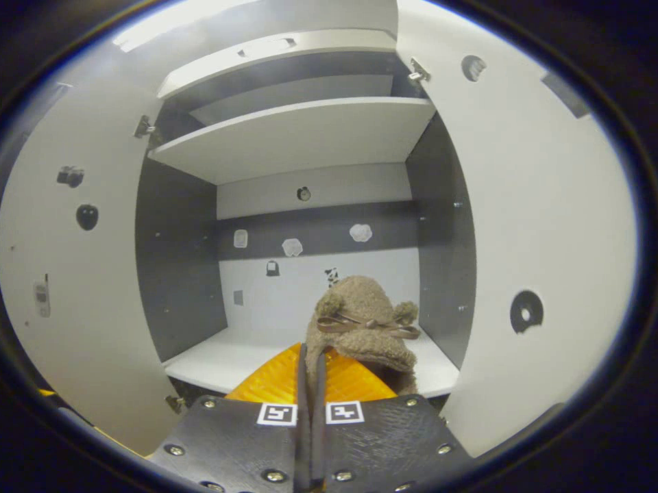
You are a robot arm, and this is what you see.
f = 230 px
is pixel <462, 261> further away than 60 centimetres from cam
Answer yes or no. No.
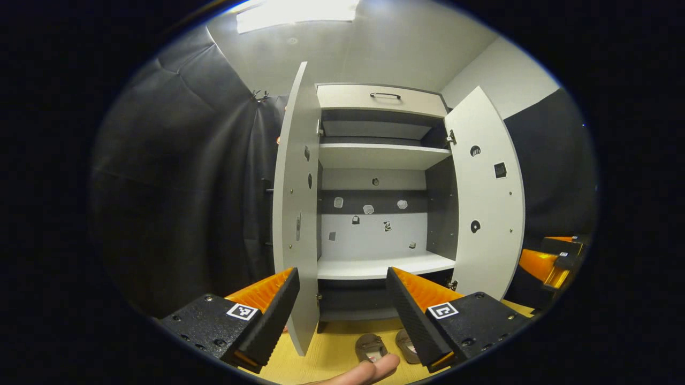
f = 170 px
is pixel <397, 163> further away than 90 centimetres from cam
Answer yes or no. No.
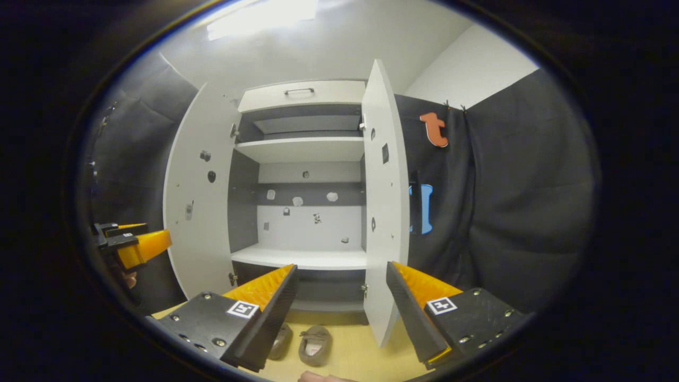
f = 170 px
is pixel <325, 178> further away than 200 centimetres from cam
Answer yes or no. No.
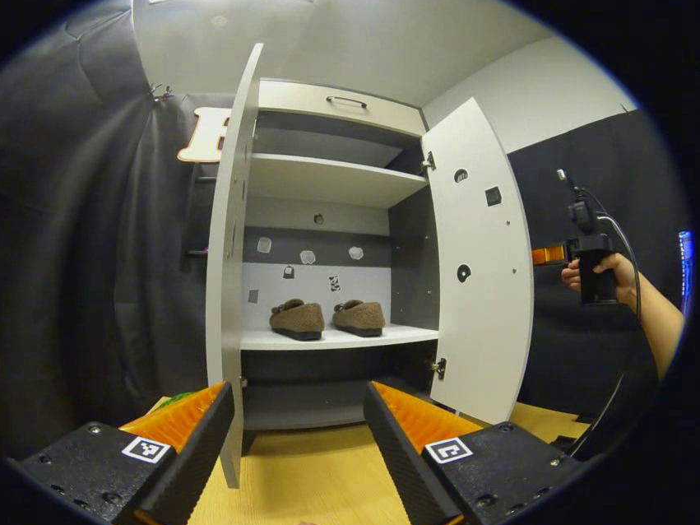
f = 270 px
is pixel <479, 183> further away than 20 centimetres from cam
Answer yes or no. Yes.
